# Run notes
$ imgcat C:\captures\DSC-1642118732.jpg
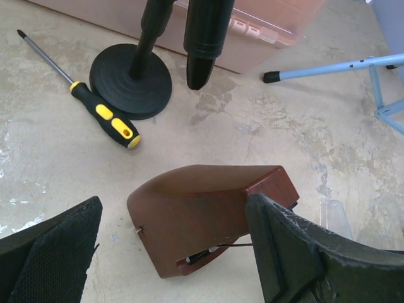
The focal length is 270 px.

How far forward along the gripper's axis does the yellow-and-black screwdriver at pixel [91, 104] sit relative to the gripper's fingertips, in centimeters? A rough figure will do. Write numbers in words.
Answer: eighteen centimetres
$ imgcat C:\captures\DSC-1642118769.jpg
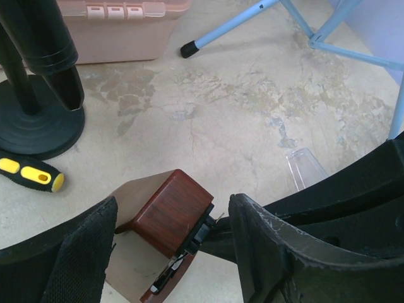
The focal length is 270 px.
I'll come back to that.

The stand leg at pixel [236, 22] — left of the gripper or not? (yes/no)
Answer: no
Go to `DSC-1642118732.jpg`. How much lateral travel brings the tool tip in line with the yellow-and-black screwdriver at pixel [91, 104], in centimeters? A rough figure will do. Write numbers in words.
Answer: left: eleven centimetres
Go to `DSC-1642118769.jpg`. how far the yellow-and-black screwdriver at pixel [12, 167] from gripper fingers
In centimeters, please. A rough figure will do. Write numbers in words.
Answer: twenty-one centimetres
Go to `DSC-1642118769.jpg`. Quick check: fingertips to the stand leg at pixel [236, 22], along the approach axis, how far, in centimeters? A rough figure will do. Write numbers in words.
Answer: thirty-one centimetres
